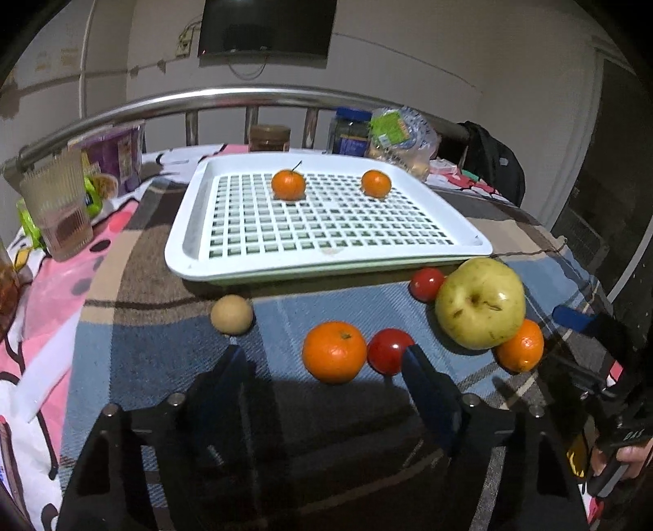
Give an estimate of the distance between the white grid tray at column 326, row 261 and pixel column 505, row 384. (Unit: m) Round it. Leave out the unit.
0.17
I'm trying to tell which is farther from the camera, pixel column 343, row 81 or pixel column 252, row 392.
pixel column 343, row 81
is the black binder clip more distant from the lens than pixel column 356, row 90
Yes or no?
Not visible
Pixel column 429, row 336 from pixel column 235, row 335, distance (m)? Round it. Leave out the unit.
0.14
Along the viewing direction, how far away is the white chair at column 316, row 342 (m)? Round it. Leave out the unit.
White chair not found
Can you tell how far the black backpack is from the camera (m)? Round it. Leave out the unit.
0.64
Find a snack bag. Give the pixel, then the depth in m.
column 401, row 137, 0.41 m
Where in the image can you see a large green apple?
column 481, row 303
